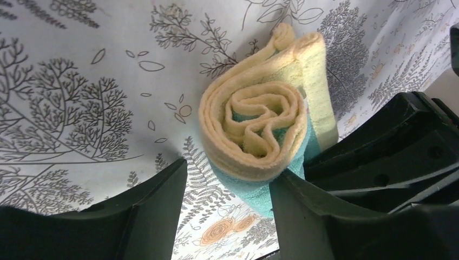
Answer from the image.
(1) Find the left/right offset of the towel near (268,123) relative to the tips of the gripper. [cm] Round it.
Solution: 2 right
